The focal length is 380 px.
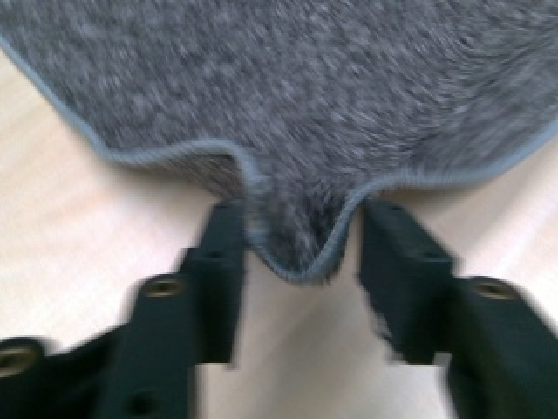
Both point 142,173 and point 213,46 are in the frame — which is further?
point 213,46

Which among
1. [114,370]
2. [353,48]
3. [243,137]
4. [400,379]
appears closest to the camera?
[114,370]

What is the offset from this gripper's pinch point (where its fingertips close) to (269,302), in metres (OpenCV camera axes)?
(-0.012, 0.028, 0.028)

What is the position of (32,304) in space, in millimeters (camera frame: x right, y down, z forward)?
(-96, 37, 144)

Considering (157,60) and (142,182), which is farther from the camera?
(157,60)

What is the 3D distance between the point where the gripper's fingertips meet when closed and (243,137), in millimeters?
58

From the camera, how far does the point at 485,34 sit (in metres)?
0.18

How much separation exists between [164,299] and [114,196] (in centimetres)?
11.4

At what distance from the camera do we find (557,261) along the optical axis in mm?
144

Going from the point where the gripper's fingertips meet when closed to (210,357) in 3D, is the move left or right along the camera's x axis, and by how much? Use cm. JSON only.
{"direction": "left", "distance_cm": 2.3}

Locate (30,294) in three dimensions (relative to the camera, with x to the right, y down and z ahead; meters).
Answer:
(-0.098, 0.033, 0.146)

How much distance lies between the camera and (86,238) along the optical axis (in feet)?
0.51

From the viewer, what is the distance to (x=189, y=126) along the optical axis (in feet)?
0.53

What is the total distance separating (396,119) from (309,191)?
0.05m

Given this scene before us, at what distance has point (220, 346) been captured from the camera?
7.9 centimetres

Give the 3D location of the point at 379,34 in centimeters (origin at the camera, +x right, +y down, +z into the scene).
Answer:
(4.7, -8.3, 17.8)

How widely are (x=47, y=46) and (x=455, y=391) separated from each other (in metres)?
0.25

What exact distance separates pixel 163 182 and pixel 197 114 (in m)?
0.03

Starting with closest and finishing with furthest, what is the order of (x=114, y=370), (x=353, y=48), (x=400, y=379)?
(x=114, y=370) < (x=400, y=379) < (x=353, y=48)

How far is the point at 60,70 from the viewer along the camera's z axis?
0.654 ft

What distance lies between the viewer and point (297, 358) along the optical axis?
13.1 cm

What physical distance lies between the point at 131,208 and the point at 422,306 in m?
0.13

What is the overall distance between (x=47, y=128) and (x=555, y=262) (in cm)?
23.3

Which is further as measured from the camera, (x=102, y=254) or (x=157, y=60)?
(x=157, y=60)

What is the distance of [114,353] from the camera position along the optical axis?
55 millimetres

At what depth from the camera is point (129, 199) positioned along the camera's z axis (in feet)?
0.54

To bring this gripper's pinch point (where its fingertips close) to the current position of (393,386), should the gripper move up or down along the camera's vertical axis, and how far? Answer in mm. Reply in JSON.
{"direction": "down", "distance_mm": 52}
